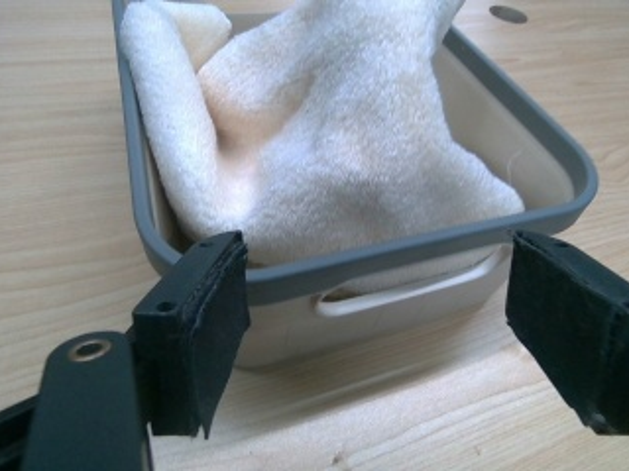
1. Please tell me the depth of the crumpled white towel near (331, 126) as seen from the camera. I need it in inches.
Approx. 5.9 inches.
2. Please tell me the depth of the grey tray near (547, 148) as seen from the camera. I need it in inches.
Approx. 8.1 inches.
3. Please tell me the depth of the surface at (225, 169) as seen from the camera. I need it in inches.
Approx. 7.2 inches.
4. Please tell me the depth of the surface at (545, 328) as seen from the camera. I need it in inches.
Approx. 3.4 inches.
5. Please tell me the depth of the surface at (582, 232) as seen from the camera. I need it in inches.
Approx. 11.2 inches.
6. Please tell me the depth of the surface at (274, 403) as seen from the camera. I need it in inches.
Approx. 7.6 inches.
